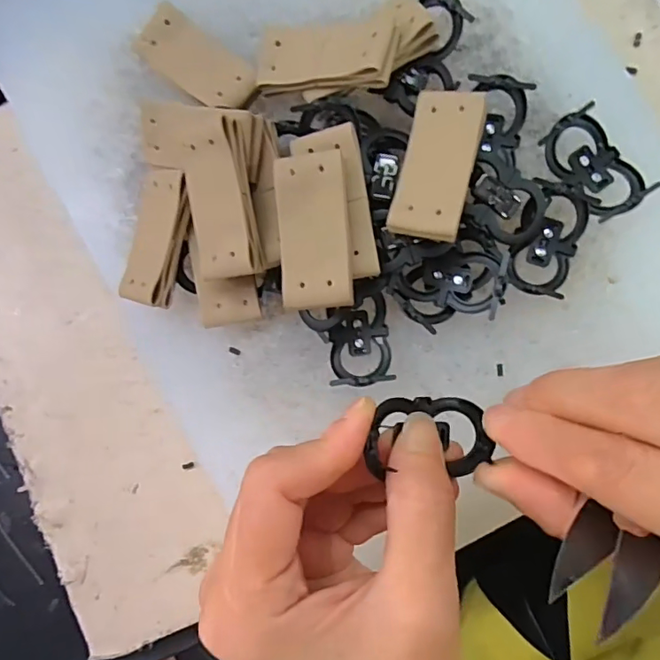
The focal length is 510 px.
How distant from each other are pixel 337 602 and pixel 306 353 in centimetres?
11.5

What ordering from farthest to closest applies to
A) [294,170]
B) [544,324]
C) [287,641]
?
1. [544,324]
2. [294,170]
3. [287,641]

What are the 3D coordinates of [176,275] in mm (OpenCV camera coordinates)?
(-69, -24, 230)

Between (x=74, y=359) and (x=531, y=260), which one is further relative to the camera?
(x=74, y=359)

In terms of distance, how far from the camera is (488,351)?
0.738 ft

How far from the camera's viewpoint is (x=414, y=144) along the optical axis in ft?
0.690

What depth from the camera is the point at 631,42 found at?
0.796 feet

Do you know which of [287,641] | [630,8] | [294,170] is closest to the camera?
[287,641]

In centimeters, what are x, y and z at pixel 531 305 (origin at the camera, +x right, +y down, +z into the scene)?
(9.0, -1.1, 22.3)

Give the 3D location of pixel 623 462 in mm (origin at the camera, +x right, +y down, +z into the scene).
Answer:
(74, 33, 126)

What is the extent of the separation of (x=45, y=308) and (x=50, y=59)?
128 millimetres

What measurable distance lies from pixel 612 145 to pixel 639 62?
5.8 centimetres

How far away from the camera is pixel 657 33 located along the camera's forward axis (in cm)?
24.1

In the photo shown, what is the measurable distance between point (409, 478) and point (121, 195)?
0.197 metres

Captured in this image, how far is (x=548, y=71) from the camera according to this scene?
228mm

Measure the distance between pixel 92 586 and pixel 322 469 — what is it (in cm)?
19.7

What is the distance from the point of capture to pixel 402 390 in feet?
0.740

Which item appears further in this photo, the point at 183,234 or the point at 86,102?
the point at 86,102

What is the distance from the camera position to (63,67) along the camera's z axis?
260 millimetres

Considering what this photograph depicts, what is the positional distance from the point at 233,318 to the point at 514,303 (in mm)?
126

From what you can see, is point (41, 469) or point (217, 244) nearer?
point (217, 244)

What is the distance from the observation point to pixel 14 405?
0.903 feet

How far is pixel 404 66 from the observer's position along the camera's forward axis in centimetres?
22.1
